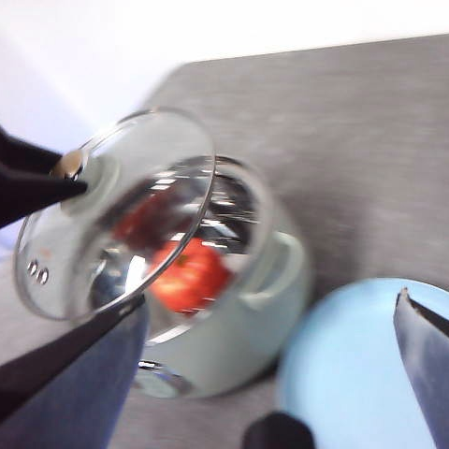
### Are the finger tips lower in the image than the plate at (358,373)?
Nope

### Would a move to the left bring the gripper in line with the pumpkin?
Yep

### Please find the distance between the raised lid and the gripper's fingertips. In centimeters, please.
36.9 cm

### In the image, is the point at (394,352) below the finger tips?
Yep

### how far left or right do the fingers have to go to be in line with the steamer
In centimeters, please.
Left: 3.0 cm

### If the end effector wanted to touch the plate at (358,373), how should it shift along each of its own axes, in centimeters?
Right: 8.2 cm, down: 20.5 cm, forward: 20.5 cm

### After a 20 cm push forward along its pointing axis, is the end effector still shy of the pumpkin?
Yep

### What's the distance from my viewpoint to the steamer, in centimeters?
37.0 cm

